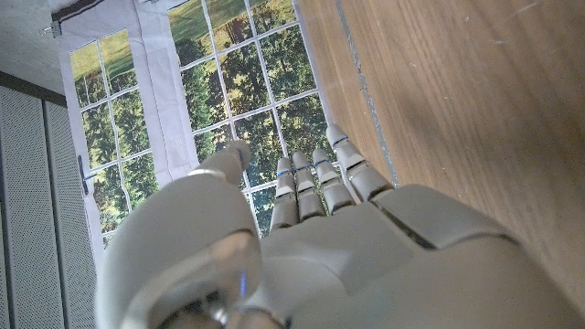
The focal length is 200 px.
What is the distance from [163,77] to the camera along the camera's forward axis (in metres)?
0.641

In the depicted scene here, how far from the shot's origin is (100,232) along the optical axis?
2.086 feet

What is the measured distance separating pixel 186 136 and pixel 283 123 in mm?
300

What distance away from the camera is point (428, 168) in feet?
0.618

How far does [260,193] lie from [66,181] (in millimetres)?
1410

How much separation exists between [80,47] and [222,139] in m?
0.608

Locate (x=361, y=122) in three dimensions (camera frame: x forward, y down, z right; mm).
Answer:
(329, -71, 119)

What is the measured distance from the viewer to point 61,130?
1285mm

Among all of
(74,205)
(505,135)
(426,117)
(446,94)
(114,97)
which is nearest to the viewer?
(505,135)

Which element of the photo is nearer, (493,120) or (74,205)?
(493,120)

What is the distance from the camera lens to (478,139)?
0.128 m

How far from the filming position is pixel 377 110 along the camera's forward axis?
26.0 centimetres

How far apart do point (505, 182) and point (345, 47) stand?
0.266 metres

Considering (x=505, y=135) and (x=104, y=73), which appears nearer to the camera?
(x=505, y=135)

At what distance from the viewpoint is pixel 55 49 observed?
1.055 m

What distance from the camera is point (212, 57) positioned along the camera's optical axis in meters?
0.619

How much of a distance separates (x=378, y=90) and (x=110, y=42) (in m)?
0.882

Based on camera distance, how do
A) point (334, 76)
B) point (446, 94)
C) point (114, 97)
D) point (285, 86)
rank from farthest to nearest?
point (114, 97) → point (285, 86) → point (334, 76) → point (446, 94)

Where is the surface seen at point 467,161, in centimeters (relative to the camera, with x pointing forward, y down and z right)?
(14.1, -0.6, 12.4)

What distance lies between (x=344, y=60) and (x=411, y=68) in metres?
0.181

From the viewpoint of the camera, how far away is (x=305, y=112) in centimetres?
56.2

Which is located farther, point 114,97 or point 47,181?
point 47,181

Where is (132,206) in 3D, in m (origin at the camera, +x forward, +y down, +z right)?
(0.625, 0.102, -0.479)
